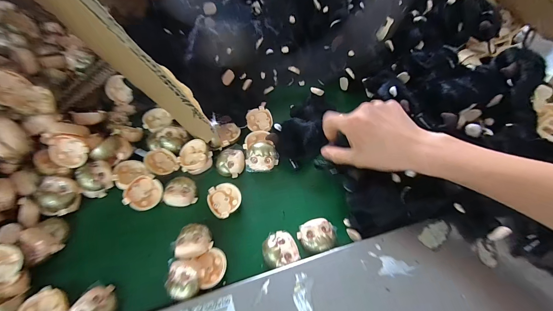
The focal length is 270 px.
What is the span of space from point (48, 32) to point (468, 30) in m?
0.780

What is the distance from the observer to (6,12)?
439 mm

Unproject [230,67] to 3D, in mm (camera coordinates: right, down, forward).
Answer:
(-80, -153, 480)

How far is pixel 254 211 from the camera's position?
0.411 metres

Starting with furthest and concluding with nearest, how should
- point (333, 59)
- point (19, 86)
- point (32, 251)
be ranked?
1. point (333, 59)
2. point (19, 86)
3. point (32, 251)

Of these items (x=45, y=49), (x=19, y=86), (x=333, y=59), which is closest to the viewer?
(x=19, y=86)

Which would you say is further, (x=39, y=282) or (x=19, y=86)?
(x=19, y=86)

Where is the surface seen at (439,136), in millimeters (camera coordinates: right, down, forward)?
(190, -22, 324)

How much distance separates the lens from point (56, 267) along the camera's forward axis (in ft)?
1.151

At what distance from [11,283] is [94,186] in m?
0.141

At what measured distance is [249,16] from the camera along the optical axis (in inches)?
20.82

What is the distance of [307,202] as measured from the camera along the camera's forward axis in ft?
1.340

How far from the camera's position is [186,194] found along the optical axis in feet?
1.313

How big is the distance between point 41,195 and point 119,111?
0.185 meters

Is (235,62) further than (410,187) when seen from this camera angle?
Yes

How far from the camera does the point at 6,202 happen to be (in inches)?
13.89

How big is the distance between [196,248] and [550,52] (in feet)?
2.380

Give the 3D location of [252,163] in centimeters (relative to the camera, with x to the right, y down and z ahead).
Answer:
(-3.7, 1.4, 43.5)

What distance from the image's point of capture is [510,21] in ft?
2.153

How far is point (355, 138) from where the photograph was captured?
1.154 feet

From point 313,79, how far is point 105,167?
0.407 metres

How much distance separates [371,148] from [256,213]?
0.618 ft
